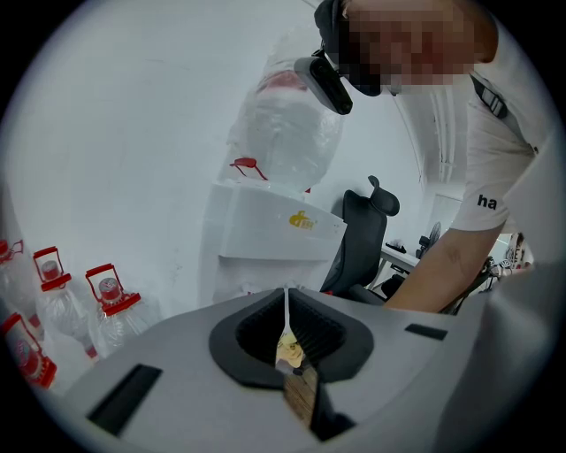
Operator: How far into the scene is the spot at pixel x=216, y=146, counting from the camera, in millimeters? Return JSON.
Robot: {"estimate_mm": 335}
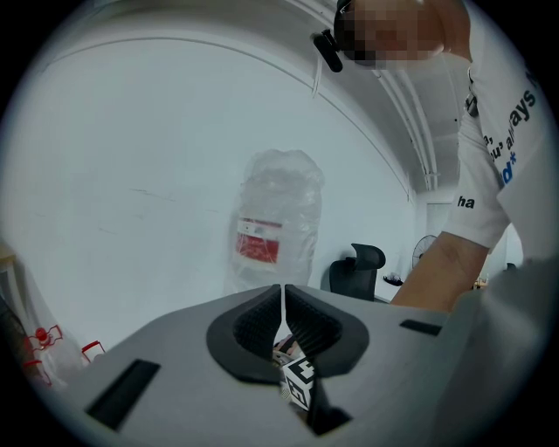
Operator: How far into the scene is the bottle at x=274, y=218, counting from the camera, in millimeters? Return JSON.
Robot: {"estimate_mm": 290}
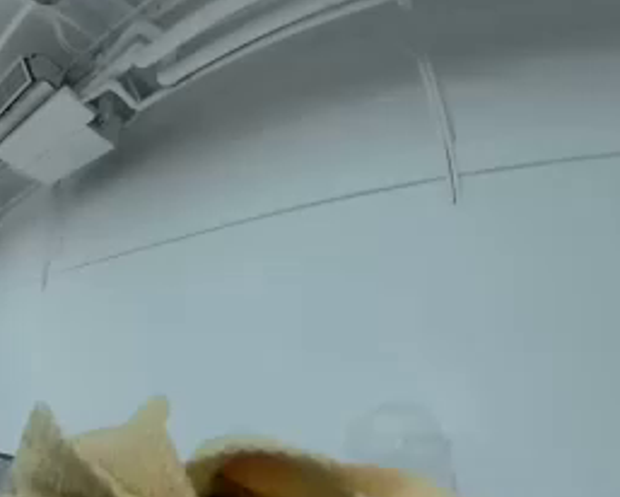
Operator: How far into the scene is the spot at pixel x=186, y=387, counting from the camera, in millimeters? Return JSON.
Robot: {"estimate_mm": 1313}
